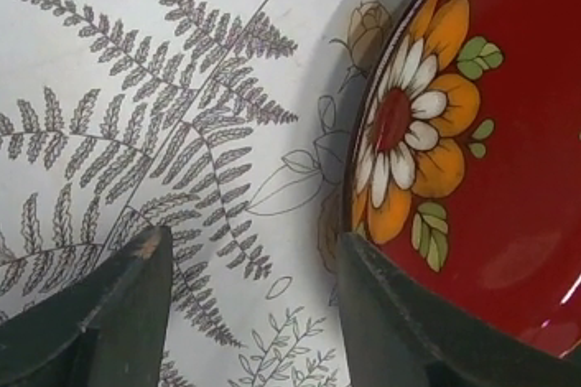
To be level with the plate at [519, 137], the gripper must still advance 0.064 metres.
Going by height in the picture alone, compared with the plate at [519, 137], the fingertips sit lower.
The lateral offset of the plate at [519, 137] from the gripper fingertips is 0.088 metres to the right.
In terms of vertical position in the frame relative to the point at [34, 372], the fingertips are further up.
